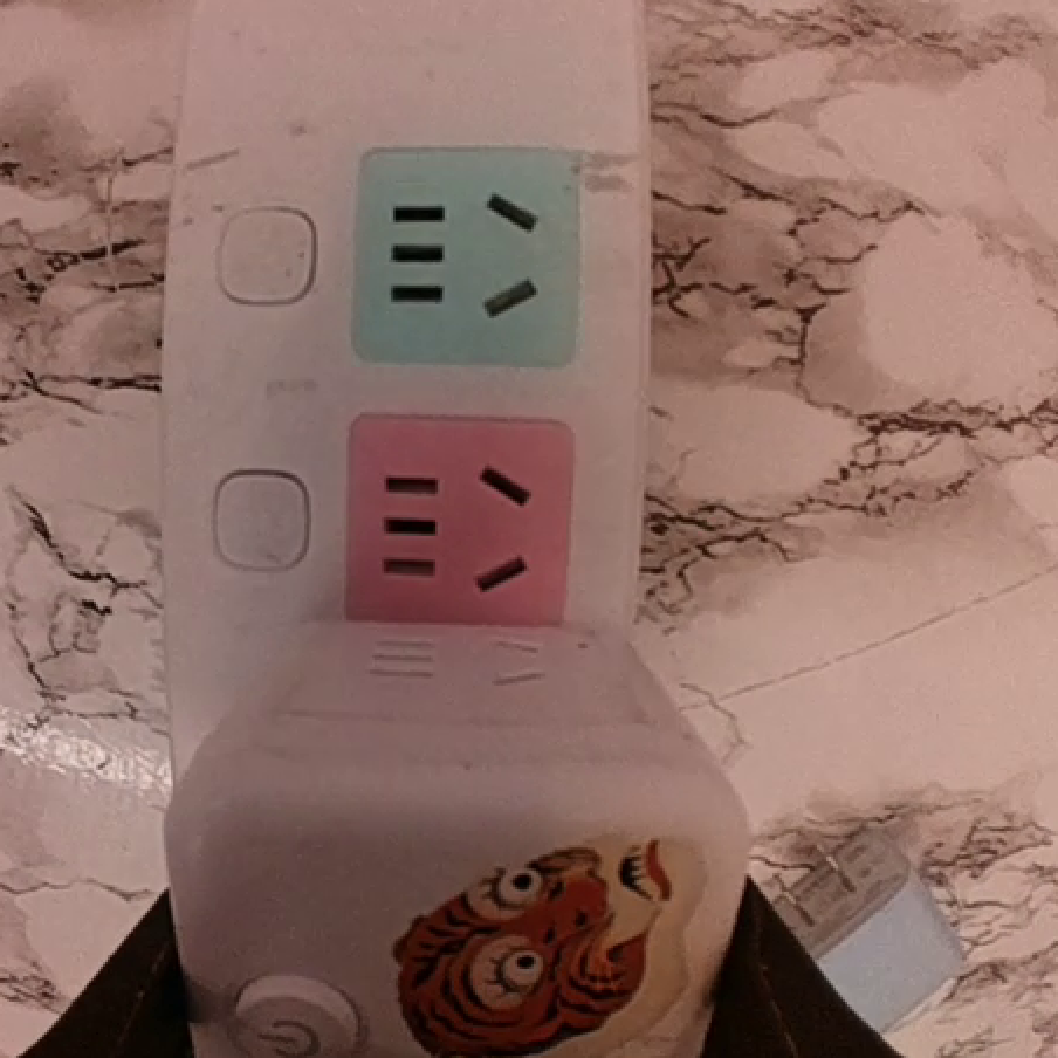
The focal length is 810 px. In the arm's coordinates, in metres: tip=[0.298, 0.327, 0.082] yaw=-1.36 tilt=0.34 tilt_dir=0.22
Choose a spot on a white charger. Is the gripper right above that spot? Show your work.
White charger: pixel (459, 843)
Going straight down, the gripper lands at: (425, 921)
Error right in the image ≈ 0.002 m
Error up in the image ≈ 0.025 m
Image right, in the arm's axes = (cos(yaw), sin(yaw)) = (cos(-1.36), sin(-1.36)) = (0.209, -0.978)
Image up, in the arm's axes = (-sin(yaw), cos(yaw)) = (0.978, 0.209)
Move = error right * image right + error up * image up = 0.002 * (0.209, -0.978) + 0.025 * (0.978, 0.209) = (0.025, 0.003) m
Target = tip + move = (0.298, 0.327) + (0.025, 0.003) = (0.323, 0.330) m
Length of the move = sqrt(0.025^2 + 0.003^2) = 0.025 m
Lined up (within 0.02 m)? 0.025 >= 0.02, so no
